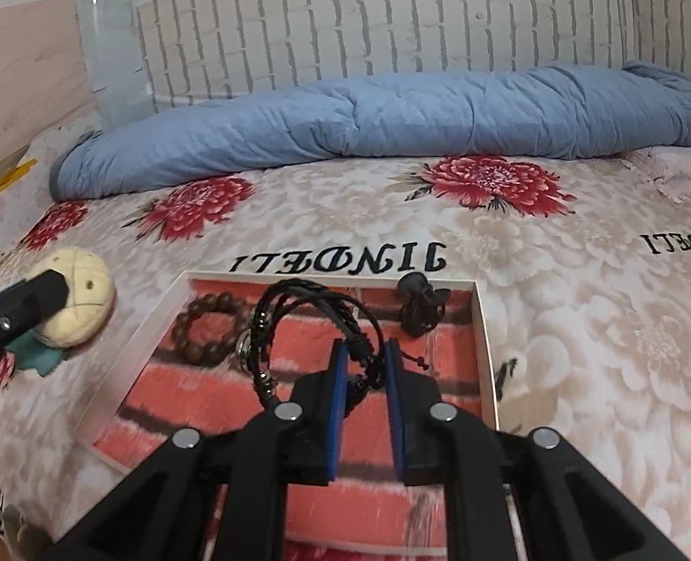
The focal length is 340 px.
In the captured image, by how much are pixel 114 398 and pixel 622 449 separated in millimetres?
442

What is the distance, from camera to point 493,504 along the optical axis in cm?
4.9

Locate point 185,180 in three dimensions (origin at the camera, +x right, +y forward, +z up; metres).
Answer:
(-0.388, 0.722, 0.234)

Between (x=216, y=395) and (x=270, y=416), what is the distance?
227 mm

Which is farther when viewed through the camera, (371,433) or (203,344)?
(203,344)

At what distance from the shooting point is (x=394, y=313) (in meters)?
0.331

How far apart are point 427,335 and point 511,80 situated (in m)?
0.687

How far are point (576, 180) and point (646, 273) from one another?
0.290 m

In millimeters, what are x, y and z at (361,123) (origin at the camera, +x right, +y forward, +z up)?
(31, 637, 321)

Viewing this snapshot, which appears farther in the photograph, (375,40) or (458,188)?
(375,40)

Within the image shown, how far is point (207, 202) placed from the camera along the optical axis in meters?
0.610

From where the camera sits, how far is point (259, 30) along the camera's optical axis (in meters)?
0.847

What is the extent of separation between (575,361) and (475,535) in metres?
0.266

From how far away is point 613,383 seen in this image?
0.213 meters

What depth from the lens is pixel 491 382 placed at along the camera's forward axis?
8.60 inches

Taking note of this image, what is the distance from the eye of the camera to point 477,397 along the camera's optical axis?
0.243 m

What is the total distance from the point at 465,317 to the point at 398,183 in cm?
32.7

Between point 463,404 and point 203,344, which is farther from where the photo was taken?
point 203,344

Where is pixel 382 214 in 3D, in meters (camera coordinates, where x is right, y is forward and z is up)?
(0.053, 0.482, 0.096)

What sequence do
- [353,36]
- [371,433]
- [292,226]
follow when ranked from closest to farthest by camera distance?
1. [371,433]
2. [292,226]
3. [353,36]

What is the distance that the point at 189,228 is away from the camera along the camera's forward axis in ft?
1.773

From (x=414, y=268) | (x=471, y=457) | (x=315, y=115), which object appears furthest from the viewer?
(x=315, y=115)

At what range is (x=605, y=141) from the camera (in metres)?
0.531
